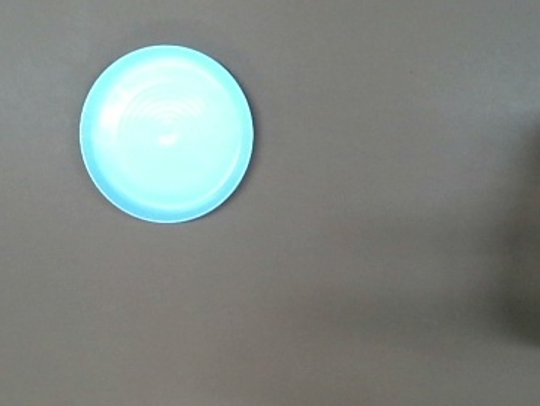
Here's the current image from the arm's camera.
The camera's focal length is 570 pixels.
The light blue plate has a width of 184 millimeters.
In this image, the depth of the light blue plate is roughly 611 millimeters.
